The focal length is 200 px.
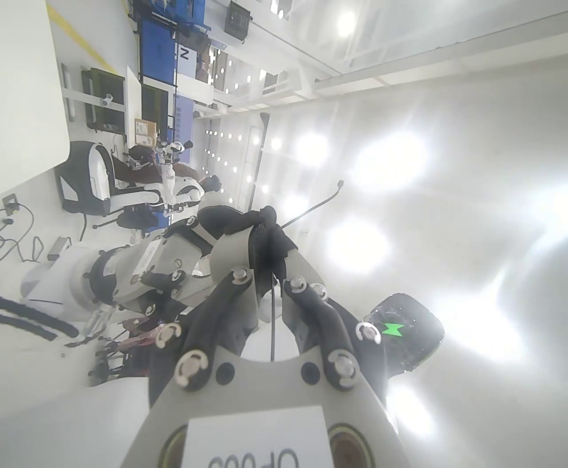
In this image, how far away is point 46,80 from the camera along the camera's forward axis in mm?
414

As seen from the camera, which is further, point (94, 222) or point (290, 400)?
point (94, 222)

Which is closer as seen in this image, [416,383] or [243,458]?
[243,458]

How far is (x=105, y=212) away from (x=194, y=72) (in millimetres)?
4790

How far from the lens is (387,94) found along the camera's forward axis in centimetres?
373.1

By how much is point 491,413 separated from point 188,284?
4.330 metres

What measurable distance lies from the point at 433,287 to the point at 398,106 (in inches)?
124.82

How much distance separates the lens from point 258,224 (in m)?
0.123

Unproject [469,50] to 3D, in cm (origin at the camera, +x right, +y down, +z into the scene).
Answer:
(253.0, -235.4, 255.2)

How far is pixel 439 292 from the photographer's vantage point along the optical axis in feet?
9.866

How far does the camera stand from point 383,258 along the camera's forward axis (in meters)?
3.688

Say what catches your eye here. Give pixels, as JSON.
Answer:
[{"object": "zip tie", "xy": [310, 208]}]

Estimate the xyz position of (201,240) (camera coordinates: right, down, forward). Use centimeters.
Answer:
(-6.5, 0.8, 18.1)

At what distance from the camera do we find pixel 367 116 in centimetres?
401.0

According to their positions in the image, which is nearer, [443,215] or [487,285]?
[487,285]

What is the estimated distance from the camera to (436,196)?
3.052 meters

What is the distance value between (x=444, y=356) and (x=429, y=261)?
139.9 cm

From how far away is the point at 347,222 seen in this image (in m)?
4.304
